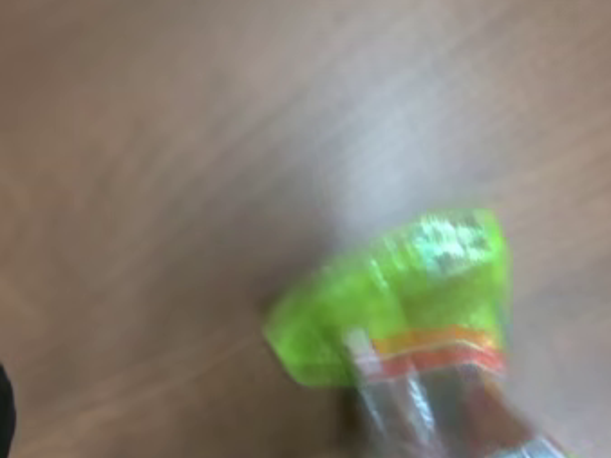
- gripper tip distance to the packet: 228 mm
